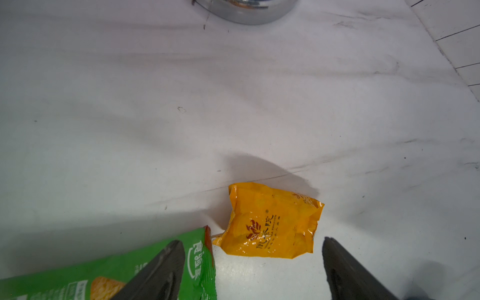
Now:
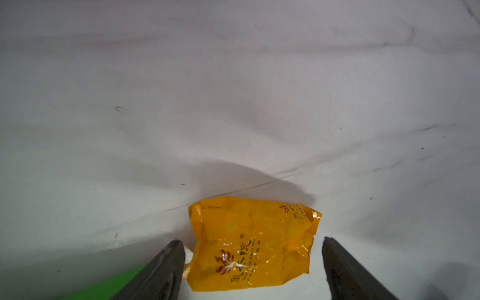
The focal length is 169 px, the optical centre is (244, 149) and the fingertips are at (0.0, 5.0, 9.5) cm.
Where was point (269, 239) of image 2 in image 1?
[286, 216]
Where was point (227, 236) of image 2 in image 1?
[256, 210]
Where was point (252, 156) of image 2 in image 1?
[272, 152]
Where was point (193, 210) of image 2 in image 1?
[232, 188]
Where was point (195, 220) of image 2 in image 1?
[232, 196]
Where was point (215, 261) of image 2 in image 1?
[246, 229]
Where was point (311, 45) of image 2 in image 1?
[321, 70]
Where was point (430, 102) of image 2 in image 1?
[411, 120]
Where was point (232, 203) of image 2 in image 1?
[259, 187]
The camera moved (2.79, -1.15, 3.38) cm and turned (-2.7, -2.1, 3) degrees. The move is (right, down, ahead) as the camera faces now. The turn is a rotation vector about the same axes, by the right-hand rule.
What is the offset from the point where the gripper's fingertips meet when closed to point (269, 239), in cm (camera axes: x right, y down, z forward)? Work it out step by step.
Match in image 1: (286, 216)
Lens distortion: small
With the camera's turn undone = (286, 216) rotated by (2.7, 2.1, -3) degrees = (295, 205)
Disparity in y = 205 - 239 = -34 px
Pixels from centre = 205 - 149 = 56 px
Depth = (focal length × move down - pixels from centre × move ahead) / disparity = (169 × (-1.15) - 56 × 3.38) / (-34) = (-194.35 - 189.28) / (-34) = -383.63 / (-34) = 11.3 cm
Right of the camera ≈ 1.6 cm
Down from the camera ≈ 5.7 cm
Offset = (right, down, depth) - fingertips = (1.6, 5.7, 11.3) - (0.0, 5.0, 9.5) = (1.6, 0.7, 1.8) cm
Between the fingers? maybe
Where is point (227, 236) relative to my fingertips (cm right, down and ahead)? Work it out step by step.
Match in image 1: (256, 210)
Lens distortion: small
With the camera's turn undone = (256, 210) rotated by (2.7, 2.1, -3) degrees = (265, 200)
Disparity in x = 265 - 227 = 38 px
Pixels from centre = 265 - 244 = 21 px
Depth = (focal length × move right - pixels from centre × move ahead) / disparity = (169 × 2.79 - 21 × 3.38) / 38 = (471.51 - 70.98) / 38 = 400.53 / 38 = 10.5 cm
Right of the camera ≈ -1.1 cm
Down from the camera ≈ 5.1 cm
Offset = (right, down, depth) - fingertips = (-1.1, 5.1, 10.5) - (0.0, 5.0, 9.5) = (-1.1, 0.1, 1.0) cm
Between the fingers? maybe
